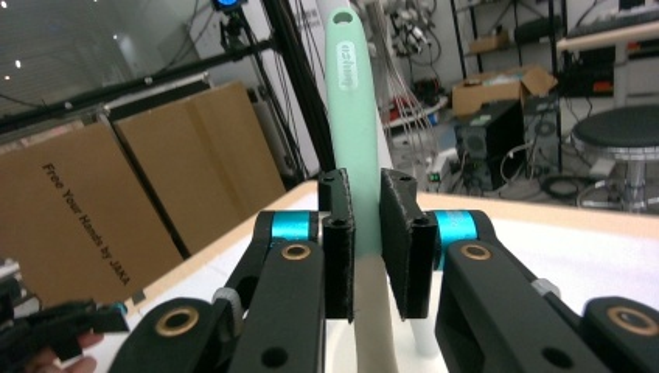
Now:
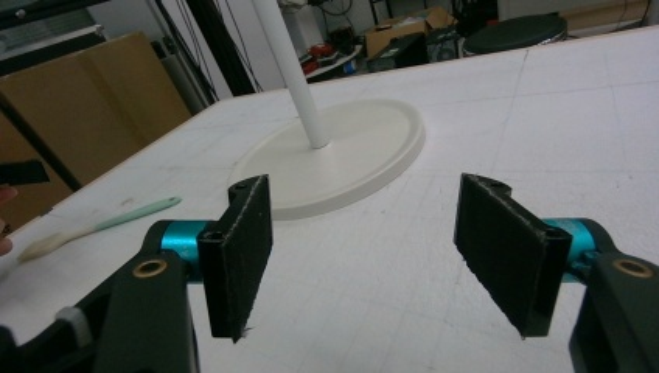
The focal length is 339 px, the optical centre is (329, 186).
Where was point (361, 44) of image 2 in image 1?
[446, 96]
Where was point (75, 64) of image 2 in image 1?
[182, 110]
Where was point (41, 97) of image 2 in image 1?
[151, 137]
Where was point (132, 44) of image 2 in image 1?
[232, 92]
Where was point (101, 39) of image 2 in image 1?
[207, 86]
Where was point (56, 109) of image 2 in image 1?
[161, 148]
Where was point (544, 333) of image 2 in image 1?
on the gripper
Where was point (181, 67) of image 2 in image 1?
[270, 113]
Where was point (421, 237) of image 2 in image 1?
out of view
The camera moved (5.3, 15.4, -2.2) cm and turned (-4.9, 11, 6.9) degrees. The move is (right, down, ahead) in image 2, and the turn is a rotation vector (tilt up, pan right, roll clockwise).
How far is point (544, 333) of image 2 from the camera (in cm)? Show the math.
Same point in image 1: it moves with the camera, so can't triangulate
Depth by eye ≈ 7.2 cm
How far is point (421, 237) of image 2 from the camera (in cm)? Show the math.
Same point in image 1: out of view, so can't triangulate
Depth by eye ≈ 21.3 cm
